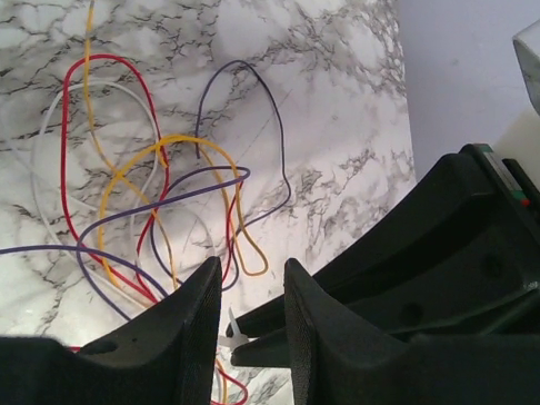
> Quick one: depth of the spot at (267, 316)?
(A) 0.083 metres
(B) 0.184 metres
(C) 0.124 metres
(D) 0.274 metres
B
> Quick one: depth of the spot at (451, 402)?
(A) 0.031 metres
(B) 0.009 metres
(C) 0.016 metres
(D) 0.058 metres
A
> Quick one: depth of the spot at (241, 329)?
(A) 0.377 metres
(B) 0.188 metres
B
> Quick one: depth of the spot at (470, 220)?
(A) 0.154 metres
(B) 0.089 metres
A
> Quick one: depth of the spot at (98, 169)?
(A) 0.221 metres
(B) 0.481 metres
A
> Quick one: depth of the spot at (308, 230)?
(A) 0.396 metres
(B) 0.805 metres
A
